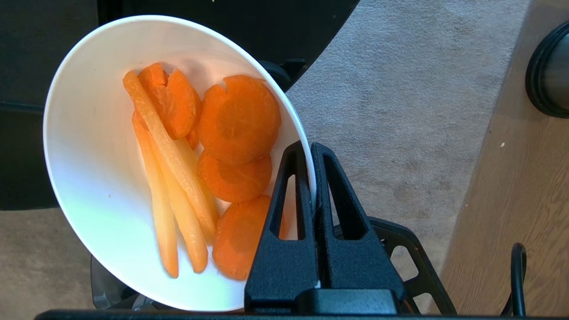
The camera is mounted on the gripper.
Input: From the camera, how far is point column 272, row 44 in metres? Roughly is fine.
Output: 0.27 meters.
Input: How far is point column 110, row 16 from point column 540, row 85 in metres? Roughly is fine.
Output: 0.87 meters.
Input: Is point column 110, row 16 or is point column 517, row 217 the farther one from the camera?
Output: Point column 517, row 217.
